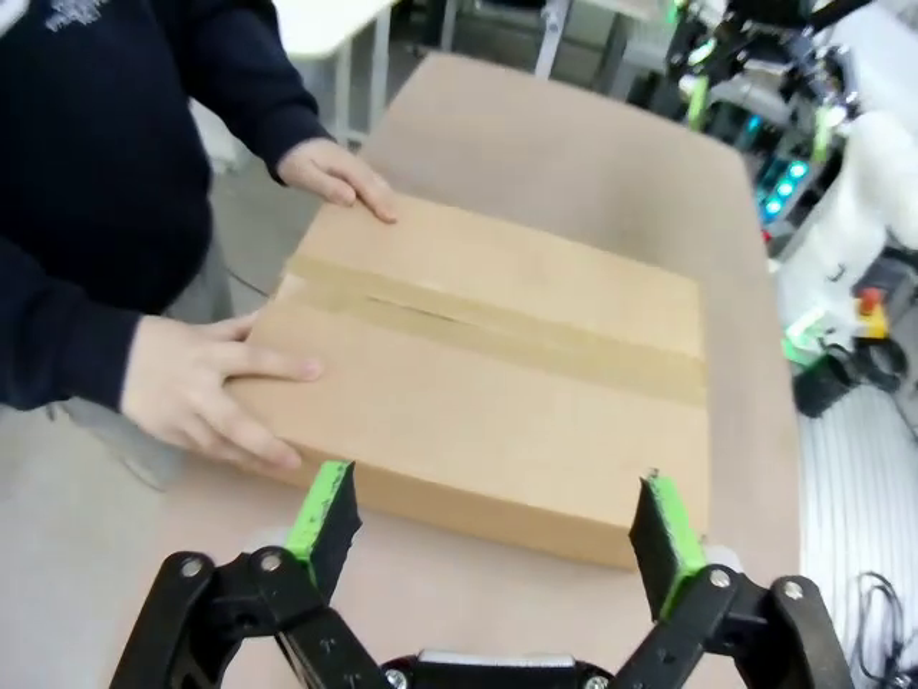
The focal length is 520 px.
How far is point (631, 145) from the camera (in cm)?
75.0
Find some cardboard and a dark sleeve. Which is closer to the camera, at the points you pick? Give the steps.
Cardboard: at (514, 369), depth ≈ 38.3 cm
Dark sleeve: at (237, 71), depth ≈ 44.0 cm
Comparison: 38.3 < 44.0
Closer: cardboard
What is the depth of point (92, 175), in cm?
34.6
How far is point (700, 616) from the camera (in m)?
0.088
